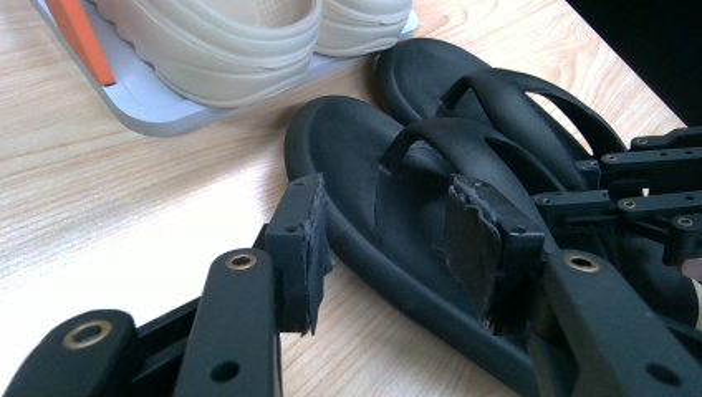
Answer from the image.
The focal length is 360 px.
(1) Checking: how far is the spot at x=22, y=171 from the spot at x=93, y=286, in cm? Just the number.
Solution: 6.1
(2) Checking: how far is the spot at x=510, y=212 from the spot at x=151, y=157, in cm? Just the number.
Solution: 16.9
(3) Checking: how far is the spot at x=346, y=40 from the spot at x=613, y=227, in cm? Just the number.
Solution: 18.4
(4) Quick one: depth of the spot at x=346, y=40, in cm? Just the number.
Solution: 22.1
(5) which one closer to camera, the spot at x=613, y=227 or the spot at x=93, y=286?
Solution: spot at x=93, y=286
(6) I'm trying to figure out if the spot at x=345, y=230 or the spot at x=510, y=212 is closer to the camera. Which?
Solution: spot at x=510, y=212
